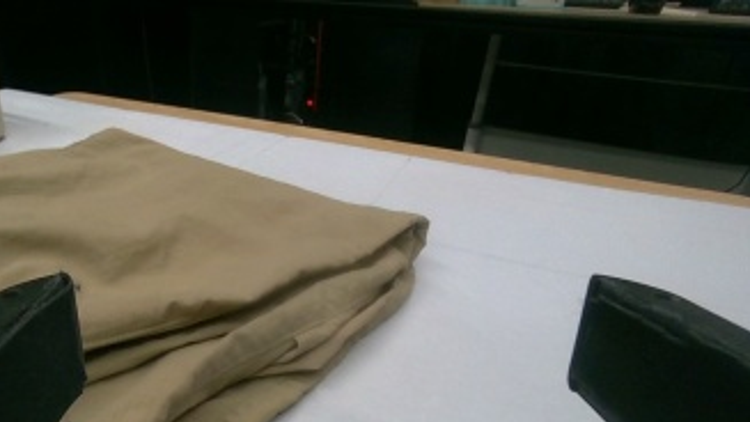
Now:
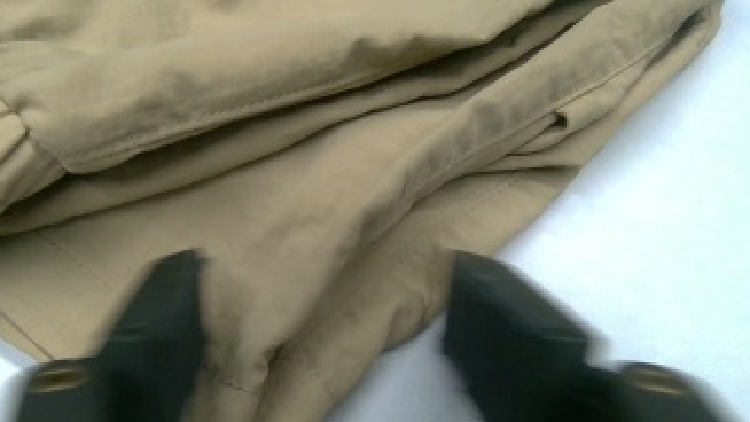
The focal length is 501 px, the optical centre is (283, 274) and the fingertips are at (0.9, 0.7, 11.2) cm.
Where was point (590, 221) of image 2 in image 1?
[332, 403]
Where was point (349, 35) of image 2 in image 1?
[167, 299]
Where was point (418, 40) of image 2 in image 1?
[209, 301]
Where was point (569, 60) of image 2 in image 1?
[295, 311]
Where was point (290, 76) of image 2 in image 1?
[130, 322]
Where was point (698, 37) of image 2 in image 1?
[386, 297]
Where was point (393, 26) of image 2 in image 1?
[194, 294]
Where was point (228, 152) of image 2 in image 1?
[95, 368]
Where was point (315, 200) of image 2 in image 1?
[145, 394]
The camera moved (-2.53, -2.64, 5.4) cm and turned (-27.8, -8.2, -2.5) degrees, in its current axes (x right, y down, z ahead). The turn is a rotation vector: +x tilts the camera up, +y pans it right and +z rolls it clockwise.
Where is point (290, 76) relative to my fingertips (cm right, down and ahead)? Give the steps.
In image 1: (130, 322)
Lens distortion: small
Without the rotation = (130, 322) rotated by (27.8, 8.2, 2.5) degrees = (202, 65)
Shift in x = 202 - 290 = -88 px
Pixels from centre = 202 - 283 = -81 px
Depth = (focal length * move right - pixels from centre * move ahead) / shift = (501 * (-2.53) - (-81) * 5.4) / (-88) = (-1267.53 - (-437.4)) / (-88) = -830.13 / (-88) = 9.4 cm
Right of the camera = (x - centre x) * depth / focal length = (290 - 283) * 9.4 / 501 = 0.1 cm
Down from the camera = (y - centre y) * depth / focal length = (76 - 274) * 9.4 / 501 = -3.7 cm
Offset = (right, down, depth) - fingertips = (0.1, -3.7, 9.4) - (0.9, 0.7, 11.2) = (-0.8, -4.4, -1.8) cm
Between the fingers? no
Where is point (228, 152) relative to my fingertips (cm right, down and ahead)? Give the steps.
In image 1: (95, 368)
Lens distortion: small
Without the rotation = (95, 368) rotated by (27.8, 8.2, 2.5) degrees = (171, 113)
Shift in x = 171 - 228 = -57 px
Pixels from centre = 171 - 283 = -112 px
Depth = (focal length * move right - pixels from centre * move ahead) / shift = (501 * (-2.53) - (-112) * 5.4) / (-57) = (-1267.53 - (-604.8)) / (-57) = -662.73 / (-57) = 11.6 cm
Right of the camera = (x - centre x) * depth / focal length = (228 - 283) * 11.6 / 501 = -1.3 cm
Down from the camera = (y - centre y) * depth / focal length = (152 - 274) * 11.6 / 501 = -2.8 cm
Offset = (right, down, depth) - fingertips = (-1.3, -2.8, 11.6) - (0.9, 0.7, 11.2) = (-2.2, -3.5, 0.4) cm
Between the fingers? no
